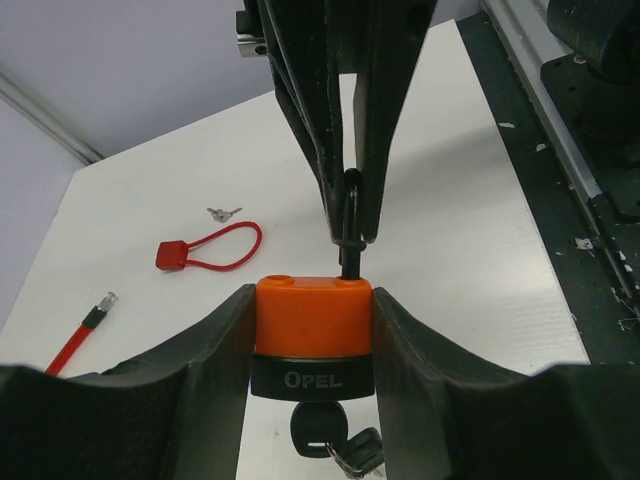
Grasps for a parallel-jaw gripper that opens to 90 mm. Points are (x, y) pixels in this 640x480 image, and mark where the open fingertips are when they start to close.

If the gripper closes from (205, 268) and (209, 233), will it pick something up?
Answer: No

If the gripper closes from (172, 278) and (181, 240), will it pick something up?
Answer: Yes

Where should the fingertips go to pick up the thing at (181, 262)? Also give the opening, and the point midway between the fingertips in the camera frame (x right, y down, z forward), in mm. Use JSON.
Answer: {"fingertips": [[167, 285], [189, 232]], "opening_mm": 74, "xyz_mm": [-174, 15, 471]}

